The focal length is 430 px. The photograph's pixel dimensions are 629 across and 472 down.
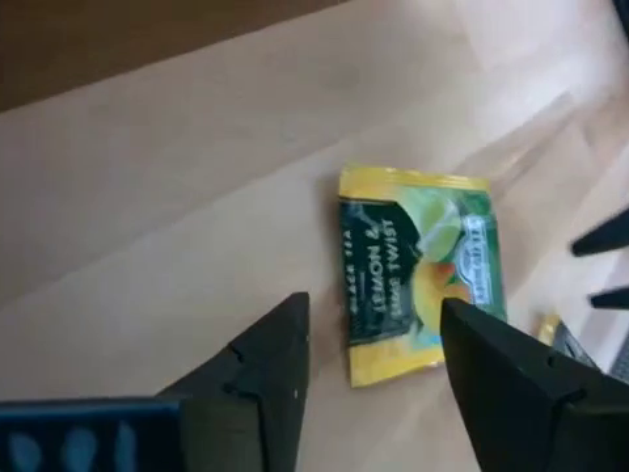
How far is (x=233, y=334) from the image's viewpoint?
4.03 inches

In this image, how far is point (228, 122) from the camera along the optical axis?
0.368ft

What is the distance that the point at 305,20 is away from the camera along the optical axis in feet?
0.436

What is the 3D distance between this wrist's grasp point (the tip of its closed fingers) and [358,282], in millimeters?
17

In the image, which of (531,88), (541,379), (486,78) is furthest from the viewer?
(531,88)

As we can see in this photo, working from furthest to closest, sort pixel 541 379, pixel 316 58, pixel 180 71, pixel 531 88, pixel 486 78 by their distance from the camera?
pixel 531 88, pixel 486 78, pixel 316 58, pixel 180 71, pixel 541 379

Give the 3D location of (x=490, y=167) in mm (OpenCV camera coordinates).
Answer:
(75, -29, 176)

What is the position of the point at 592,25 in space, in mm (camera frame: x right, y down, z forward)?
(191, -145, 277)

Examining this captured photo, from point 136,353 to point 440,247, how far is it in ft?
0.328

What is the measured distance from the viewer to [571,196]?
0.214m

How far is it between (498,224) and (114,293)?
14.4 centimetres

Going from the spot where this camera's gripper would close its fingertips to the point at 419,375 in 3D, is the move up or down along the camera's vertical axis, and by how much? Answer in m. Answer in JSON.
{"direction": "down", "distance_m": 0.024}

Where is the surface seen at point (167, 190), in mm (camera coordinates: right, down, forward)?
(-34, -10, 100)

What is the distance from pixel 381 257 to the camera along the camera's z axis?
13.0cm

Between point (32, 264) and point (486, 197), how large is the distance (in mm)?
150

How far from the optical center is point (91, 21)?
0.319 ft

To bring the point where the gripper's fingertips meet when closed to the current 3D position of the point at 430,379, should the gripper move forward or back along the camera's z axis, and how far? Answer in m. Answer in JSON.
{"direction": "forward", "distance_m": 0.025}

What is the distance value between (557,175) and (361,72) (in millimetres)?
129

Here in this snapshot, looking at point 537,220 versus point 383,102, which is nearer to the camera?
point 383,102

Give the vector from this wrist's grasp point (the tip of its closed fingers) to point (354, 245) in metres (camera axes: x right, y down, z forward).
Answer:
(-0.006, -0.017, 0.017)

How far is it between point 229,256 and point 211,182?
0.061 feet

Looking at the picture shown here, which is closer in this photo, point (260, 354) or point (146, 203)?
point (260, 354)

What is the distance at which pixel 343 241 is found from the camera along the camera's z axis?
4.91 inches

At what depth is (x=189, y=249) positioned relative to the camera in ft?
0.329

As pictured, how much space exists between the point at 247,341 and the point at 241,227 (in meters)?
0.037

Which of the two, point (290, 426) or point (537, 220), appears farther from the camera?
point (537, 220)

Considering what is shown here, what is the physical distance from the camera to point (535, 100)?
0.210m
